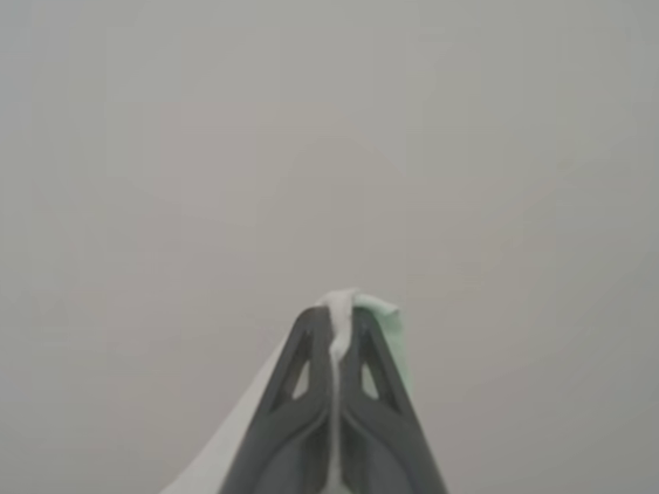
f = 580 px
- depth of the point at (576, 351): 18.7 in.
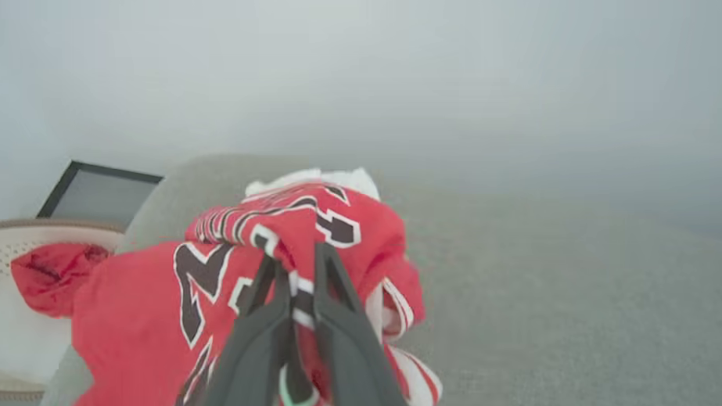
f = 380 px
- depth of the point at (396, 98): 18.1 in.
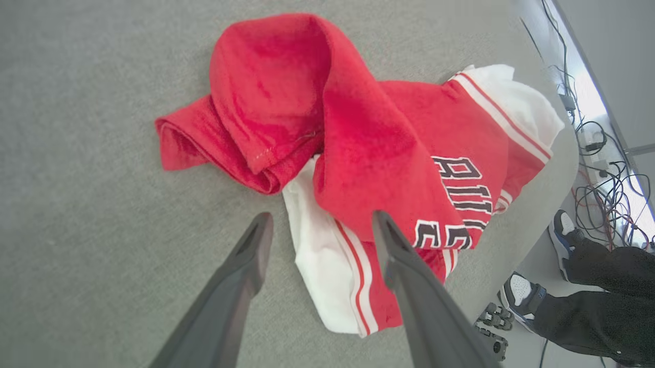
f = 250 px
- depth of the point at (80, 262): 5.6 in.
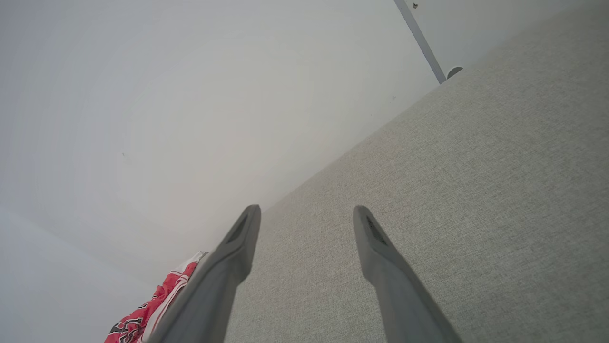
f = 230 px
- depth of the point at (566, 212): 5.7 in.
